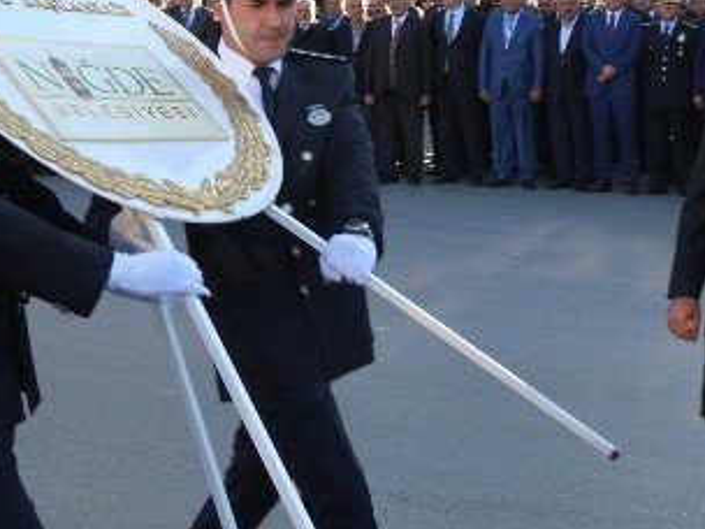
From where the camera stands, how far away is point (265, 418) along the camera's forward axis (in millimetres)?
4363

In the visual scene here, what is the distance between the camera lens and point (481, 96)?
1713cm

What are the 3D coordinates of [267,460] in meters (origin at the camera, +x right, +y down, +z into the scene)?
(-0.17, 0.40, 3.51)

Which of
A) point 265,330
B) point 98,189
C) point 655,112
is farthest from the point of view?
point 655,112

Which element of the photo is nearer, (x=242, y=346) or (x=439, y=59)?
(x=242, y=346)

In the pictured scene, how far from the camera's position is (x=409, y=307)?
398 centimetres

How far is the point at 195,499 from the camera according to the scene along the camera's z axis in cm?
661

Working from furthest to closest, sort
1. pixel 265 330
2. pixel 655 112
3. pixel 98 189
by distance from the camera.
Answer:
pixel 655 112
pixel 265 330
pixel 98 189

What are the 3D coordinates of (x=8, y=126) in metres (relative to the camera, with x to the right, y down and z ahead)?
(-0.73, -0.29, 3.71)

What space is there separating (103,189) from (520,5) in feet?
45.0

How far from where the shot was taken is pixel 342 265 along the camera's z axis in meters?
4.21

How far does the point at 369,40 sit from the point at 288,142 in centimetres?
1359

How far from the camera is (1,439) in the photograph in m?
3.76

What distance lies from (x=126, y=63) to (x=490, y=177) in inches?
524

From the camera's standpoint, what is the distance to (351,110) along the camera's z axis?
4.63m

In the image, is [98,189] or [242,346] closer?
[98,189]

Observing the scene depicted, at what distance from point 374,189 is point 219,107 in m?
0.47

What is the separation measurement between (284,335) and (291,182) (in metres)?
0.42

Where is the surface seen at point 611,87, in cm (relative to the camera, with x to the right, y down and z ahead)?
(247, -170, 1624)

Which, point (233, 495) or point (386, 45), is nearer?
point (233, 495)

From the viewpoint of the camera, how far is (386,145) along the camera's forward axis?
17.8 m

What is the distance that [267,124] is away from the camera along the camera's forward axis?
14.5ft

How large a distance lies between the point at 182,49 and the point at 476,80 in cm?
1301
